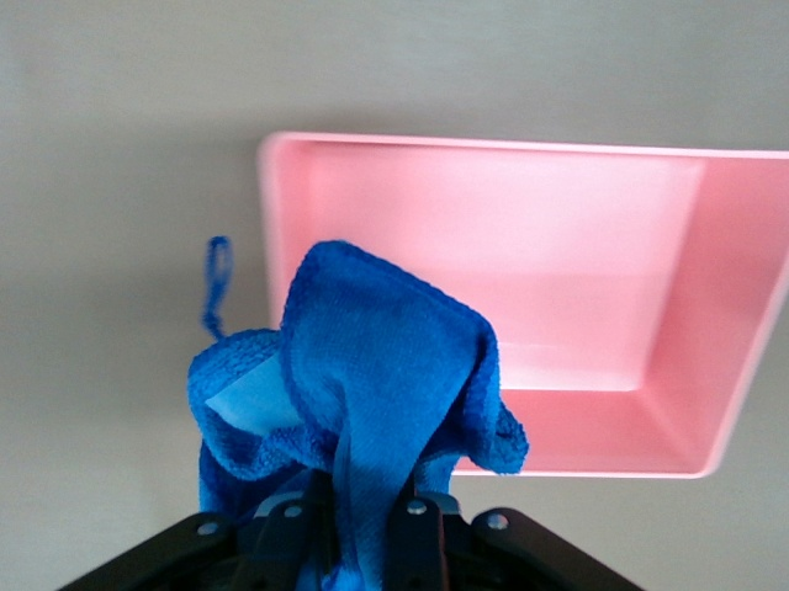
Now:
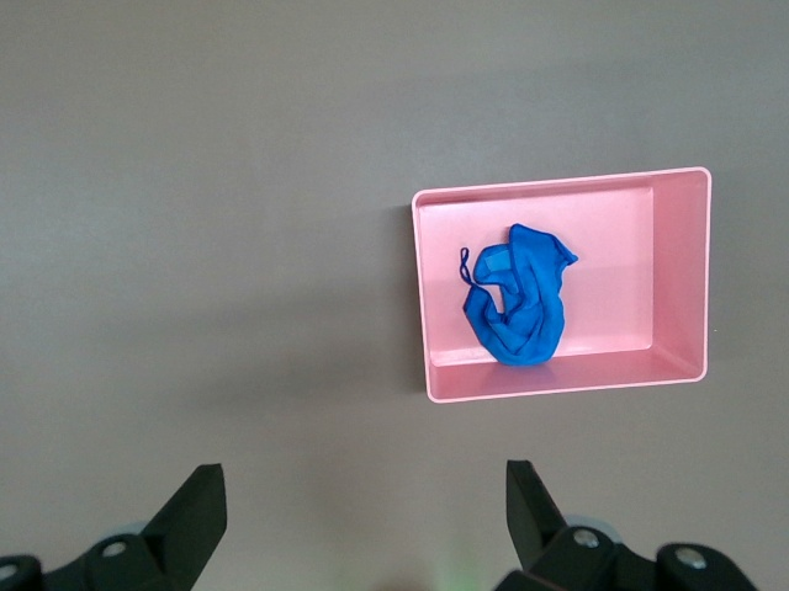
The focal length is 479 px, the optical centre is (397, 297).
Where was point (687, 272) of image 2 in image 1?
[724, 316]
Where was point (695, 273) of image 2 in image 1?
[740, 326]
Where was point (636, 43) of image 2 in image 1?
out of view
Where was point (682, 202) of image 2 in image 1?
[752, 201]
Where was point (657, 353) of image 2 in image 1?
[644, 406]
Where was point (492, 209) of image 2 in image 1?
[432, 161]
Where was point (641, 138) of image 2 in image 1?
[709, 67]
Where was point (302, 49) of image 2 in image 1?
out of view
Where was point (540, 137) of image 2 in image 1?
[534, 39]
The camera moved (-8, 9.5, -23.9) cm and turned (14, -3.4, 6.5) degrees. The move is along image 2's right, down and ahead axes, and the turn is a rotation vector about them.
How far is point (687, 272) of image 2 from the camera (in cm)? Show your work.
Match in image 1: (724, 316)
Lens distortion: small
Without the rotation = (724, 316) rotated by (-14, 3.4, -6.5) degrees = (786, 397)
Disparity in y = 397 - 272 = 125 px
Pixels from centre = 397 - 297 = 100 px
Depth = (focal length * move down - pixels from centre * move ahead) / disparity = (479 * 9.5 - 100 * (-23.9)) / 125 = (4550.5 - (-2390)) / 125 = 6940.5 / 125 = 55.5 cm
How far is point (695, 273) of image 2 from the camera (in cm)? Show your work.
Match in image 1: (740, 326)
Lens distortion: small
Without the rotation = (740, 326) rotated by (-14, 3.4, -6.5) degrees = (807, 407)
Disparity in y = 407 - 273 = 134 px
Pixels from centre = 407 - 297 = 110 px
Depth = (focal length * move down - pixels from centre * move ahead) / disparity = (479 * 9.5 - 110 * (-23.9)) / 134 = (4550.5 - (-2629)) / 134 = 7179.5 / 134 = 53.6 cm
